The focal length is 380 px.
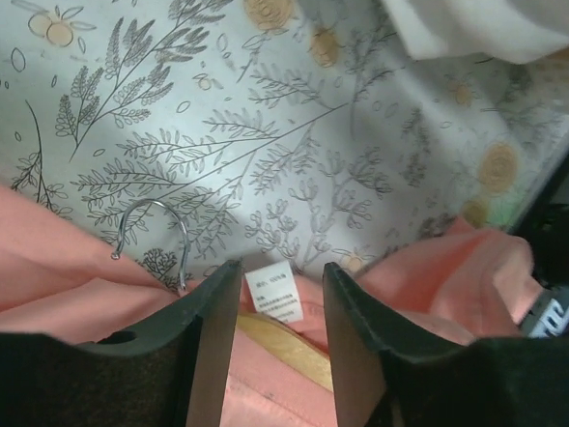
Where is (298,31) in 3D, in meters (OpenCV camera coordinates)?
(0.008, -0.103, 0.213)

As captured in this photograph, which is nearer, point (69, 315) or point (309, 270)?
point (69, 315)

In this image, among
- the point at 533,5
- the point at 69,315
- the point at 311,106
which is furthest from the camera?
the point at 311,106

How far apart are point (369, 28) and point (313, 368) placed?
19.9 cm

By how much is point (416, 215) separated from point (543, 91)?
13.4 centimetres

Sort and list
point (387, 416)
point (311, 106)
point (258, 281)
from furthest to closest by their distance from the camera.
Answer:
point (311, 106) > point (258, 281) > point (387, 416)

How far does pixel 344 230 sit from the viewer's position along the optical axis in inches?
9.45

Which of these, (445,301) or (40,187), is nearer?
(40,187)

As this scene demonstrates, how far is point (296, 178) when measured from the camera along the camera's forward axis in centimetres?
22.4

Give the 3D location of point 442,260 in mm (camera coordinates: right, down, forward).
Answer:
(97, 29, 228)

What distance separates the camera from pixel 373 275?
0.241 meters

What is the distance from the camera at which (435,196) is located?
0.263 m

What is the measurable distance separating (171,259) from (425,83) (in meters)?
0.196

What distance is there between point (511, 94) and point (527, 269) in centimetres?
13.6

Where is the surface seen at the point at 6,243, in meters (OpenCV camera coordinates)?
(-0.126, 0.014, 0.168)

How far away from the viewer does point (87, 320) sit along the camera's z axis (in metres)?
0.173

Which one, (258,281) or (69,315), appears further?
(258,281)

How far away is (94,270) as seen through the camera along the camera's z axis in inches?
7.28

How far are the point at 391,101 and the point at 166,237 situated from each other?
0.529ft

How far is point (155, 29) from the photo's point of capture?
0.187m

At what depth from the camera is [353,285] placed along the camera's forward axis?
0.116m

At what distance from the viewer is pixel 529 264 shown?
22.2 centimetres

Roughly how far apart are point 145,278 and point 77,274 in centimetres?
3.2
